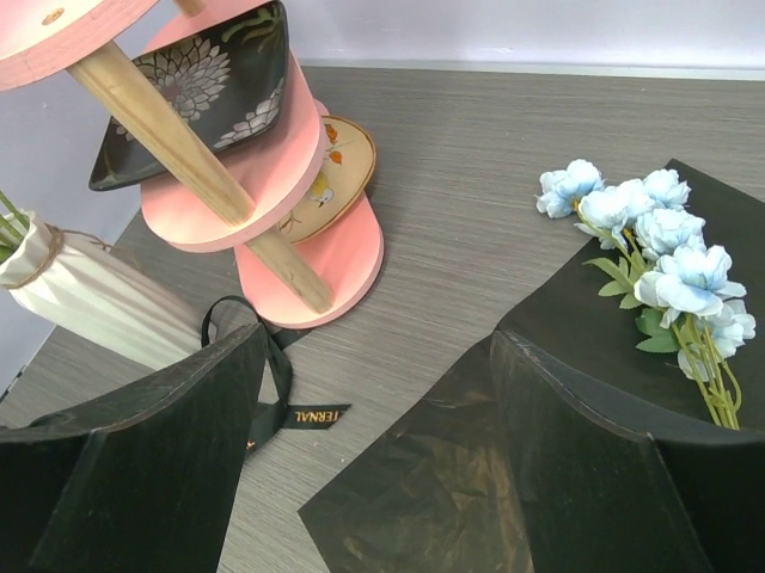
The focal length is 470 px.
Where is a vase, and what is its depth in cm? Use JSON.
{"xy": [62, 275], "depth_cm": 39.1}
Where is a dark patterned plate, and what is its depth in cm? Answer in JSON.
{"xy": [221, 76], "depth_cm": 45.1}
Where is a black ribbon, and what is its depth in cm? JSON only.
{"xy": [275, 417], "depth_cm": 47.8}
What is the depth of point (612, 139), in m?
0.517
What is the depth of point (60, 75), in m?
0.660
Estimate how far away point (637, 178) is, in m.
0.484
